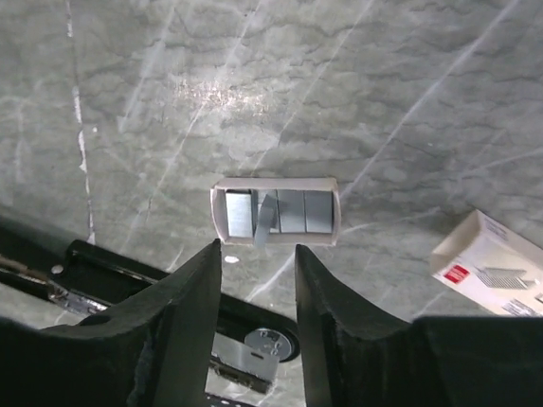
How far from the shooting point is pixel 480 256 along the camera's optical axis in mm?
161

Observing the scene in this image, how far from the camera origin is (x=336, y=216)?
17.2cm

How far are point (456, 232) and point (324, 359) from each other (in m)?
0.131

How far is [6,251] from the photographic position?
0.209 m

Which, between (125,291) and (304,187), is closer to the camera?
(304,187)

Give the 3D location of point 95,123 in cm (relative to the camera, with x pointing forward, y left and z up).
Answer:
(18.1, 8.6, 3.9)

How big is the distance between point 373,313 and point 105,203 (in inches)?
6.73

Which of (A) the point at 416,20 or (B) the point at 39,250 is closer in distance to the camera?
(A) the point at 416,20

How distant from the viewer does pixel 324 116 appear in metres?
0.159

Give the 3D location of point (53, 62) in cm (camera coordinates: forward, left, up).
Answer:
(16.9, 10.0, 6.5)

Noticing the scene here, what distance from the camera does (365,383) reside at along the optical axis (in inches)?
2.00

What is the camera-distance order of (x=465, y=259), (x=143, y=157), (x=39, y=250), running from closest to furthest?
(x=465, y=259) < (x=143, y=157) < (x=39, y=250)

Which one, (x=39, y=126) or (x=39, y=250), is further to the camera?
(x=39, y=250)

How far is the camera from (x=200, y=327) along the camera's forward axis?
106mm

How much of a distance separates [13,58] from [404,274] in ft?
0.711

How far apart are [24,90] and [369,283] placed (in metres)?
0.199

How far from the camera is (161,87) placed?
0.166 meters

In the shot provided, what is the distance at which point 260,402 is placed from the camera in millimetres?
272

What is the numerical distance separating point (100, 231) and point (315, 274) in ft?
0.514

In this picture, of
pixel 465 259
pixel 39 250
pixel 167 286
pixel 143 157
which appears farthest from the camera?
pixel 39 250

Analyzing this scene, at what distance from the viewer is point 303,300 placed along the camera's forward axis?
0.343 ft

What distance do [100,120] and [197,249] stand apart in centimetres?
8.3

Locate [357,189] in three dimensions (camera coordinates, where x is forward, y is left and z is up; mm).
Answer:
(173, -40, 6)
